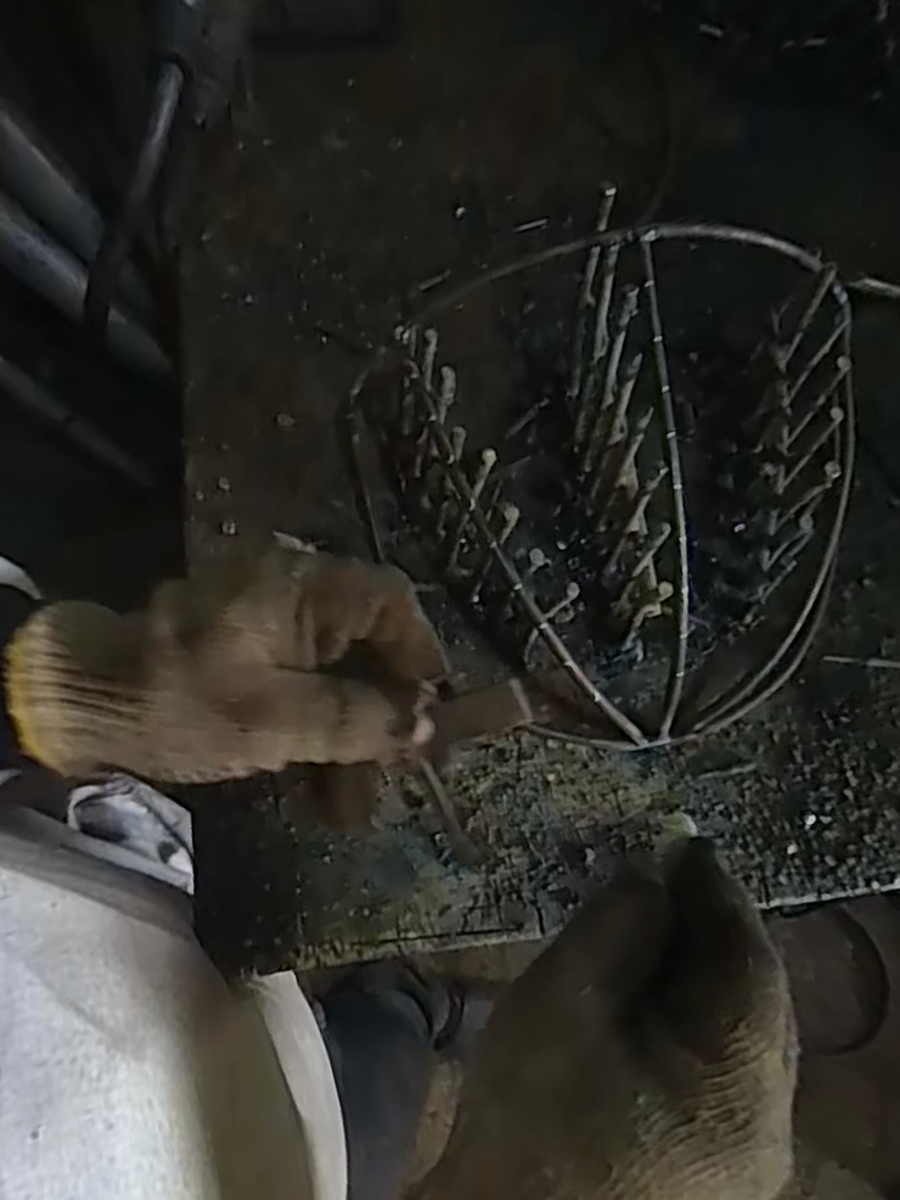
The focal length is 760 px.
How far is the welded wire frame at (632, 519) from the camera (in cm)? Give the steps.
Opposite edges: (611, 190), (611, 746)
True size ≈ 23.0 cm
Size in pixels = 746 − 190 = 556 px
Distance from the camera = focal length × true size ÷ size in pixels = 760 × 23.0 ÷ 556 = 31.4 cm
